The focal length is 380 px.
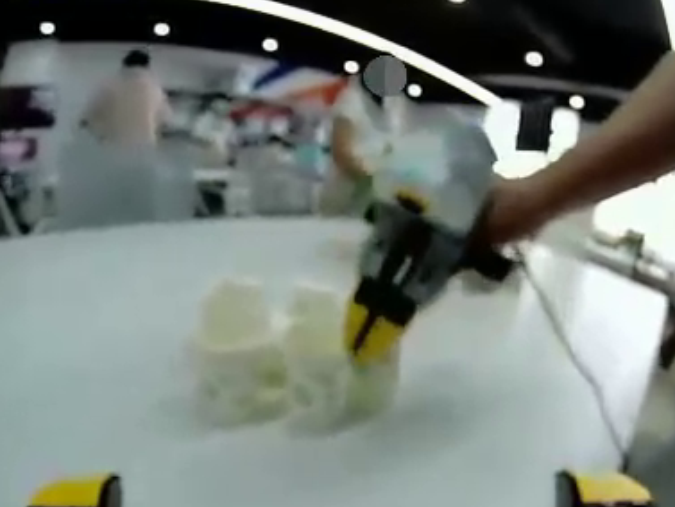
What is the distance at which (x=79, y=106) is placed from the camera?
3.647 meters

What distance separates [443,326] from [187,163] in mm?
968

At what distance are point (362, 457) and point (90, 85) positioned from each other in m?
5.156

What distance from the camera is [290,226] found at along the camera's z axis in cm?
124.0

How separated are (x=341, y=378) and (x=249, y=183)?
2.556 m

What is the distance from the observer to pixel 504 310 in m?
0.732

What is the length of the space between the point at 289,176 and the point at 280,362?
2.702 meters

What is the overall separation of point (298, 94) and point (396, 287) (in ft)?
18.098

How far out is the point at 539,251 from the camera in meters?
1.645

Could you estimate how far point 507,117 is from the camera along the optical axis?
15.987 feet

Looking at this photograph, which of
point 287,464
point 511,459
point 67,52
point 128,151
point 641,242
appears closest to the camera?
point 287,464

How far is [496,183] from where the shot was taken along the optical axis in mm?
297

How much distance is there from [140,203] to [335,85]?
5049 mm

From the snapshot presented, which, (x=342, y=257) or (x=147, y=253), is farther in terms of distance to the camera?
(x=342, y=257)

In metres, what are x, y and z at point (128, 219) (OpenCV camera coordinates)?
(-0.633, -0.124, 1.034)

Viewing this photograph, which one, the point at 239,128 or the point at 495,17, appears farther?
the point at 239,128

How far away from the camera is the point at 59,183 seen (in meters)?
0.893

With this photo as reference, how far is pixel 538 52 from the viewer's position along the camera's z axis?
351.3 centimetres

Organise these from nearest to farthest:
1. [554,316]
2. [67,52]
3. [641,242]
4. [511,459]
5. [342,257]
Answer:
[511,459]
[554,316]
[342,257]
[641,242]
[67,52]

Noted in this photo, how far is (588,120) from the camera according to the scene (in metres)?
4.113

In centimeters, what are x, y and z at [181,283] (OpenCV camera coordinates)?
(-26.9, 4.7, 62.0)

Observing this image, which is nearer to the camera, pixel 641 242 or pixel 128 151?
pixel 128 151

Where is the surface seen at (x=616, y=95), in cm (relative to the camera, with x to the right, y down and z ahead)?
(336.5, -209.4, 343.9)
